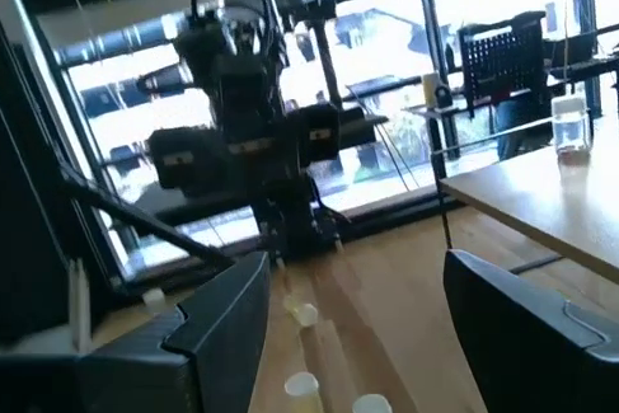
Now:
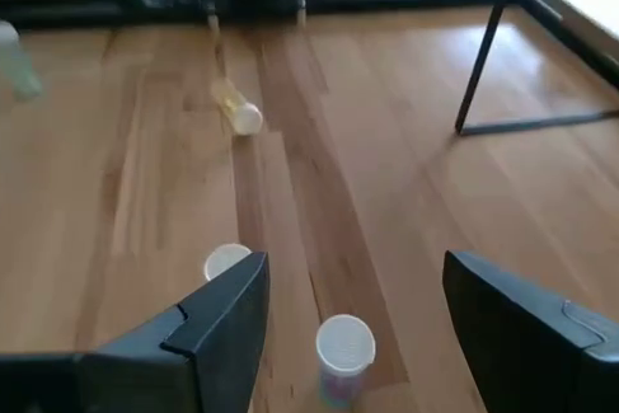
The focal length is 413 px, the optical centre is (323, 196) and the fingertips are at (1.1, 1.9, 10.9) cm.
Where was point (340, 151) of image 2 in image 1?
[374, 322]
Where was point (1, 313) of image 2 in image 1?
out of view
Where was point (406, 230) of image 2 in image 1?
[427, 356]
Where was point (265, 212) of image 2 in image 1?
[326, 365]
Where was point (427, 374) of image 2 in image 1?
out of view
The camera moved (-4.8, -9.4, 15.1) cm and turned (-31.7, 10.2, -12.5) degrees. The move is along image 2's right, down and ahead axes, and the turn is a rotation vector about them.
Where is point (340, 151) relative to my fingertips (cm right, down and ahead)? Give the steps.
In image 1: (374, 322)
Lens distortion: small
Without the rotation = (374, 322) rotated by (31.7, -10.2, 12.5) degrees = (296, 88)
Disparity in y = 88 - 151 = -63 px
Pixels from centre = 88 - 196 = -108 px
Depth = (focal length · move down - pixels from centre · move ahead) / disparity = (413 · (-9.4) - (-108) · 15.1) / (-63) = (-3882.2 - (-1630.8)) / (-63) = -2251.4 / (-63) = 35.7 cm
Right of the camera = (x - centre x) · depth / focal length = (340 - 323) · 35.7 / 413 = 1.5 cm
Down from the camera = (y - centre y) · depth / focal length = (151 - 196) · 35.7 / 413 = -3.9 cm
Offset = (right, down, depth) - fingertips = (1.5, -3.9, 35.7) - (1.1, 1.9, 10.9) = (0.4, -5.8, 24.8) cm
Would closing now pinch that exact spot? no
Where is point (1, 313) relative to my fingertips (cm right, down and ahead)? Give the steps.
In image 1: out of view, so can't triangulate
Depth by eye ≈ 25.0 cm
Right of the camera ≈ -19.8 cm
Down from the camera ≈ 7.2 cm
Offset = (right, down, depth) - fingertips = (-19.8, 7.2, 25.0) - (1.1, 1.9, 10.9) = (-20.9, 5.3, 14.1) cm
Would closing now pinch that exact spot? no
